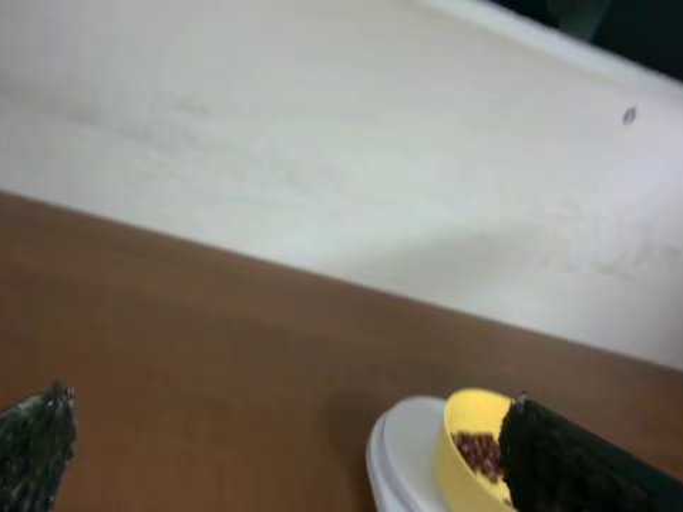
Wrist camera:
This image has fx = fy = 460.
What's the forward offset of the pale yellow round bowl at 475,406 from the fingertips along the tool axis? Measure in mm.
about 215 mm

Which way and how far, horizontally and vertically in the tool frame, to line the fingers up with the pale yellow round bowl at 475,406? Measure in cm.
right 14.9 cm; down 20.4 cm

